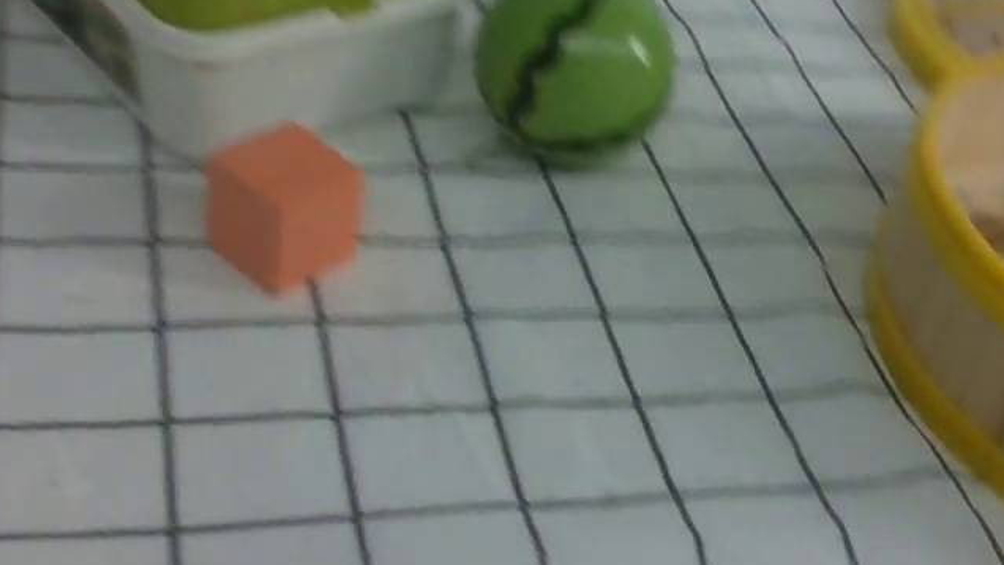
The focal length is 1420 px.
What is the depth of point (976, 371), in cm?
45.1
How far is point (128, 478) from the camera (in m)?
0.382
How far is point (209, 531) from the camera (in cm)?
37.4
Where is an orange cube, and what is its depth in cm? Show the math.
Location: (283, 217)
Edge pixels: (210, 242), (359, 170)
Size in the image = √((359 − 210)² + (242 − 170)²) = 165 px
Actual size ≈ 5.4 cm
Distance from the camera = focal length × actual size / size in the image = 1420 × 5.4 / 165 = 46.5 cm
